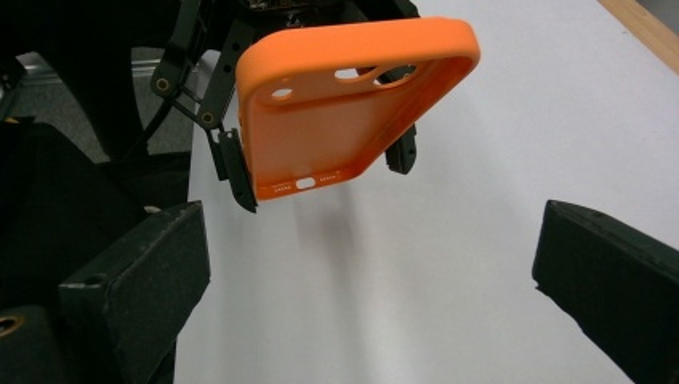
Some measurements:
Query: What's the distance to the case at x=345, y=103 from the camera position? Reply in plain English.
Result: It's about 13.3 centimeters away.
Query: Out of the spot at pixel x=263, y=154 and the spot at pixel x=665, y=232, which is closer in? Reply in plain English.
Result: The spot at pixel x=263, y=154 is nearer.
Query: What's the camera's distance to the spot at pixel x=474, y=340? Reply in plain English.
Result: I'd say 21.5 centimeters.
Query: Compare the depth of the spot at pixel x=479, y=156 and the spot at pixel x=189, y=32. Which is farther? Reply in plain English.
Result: The spot at pixel x=479, y=156 is the more distant one.
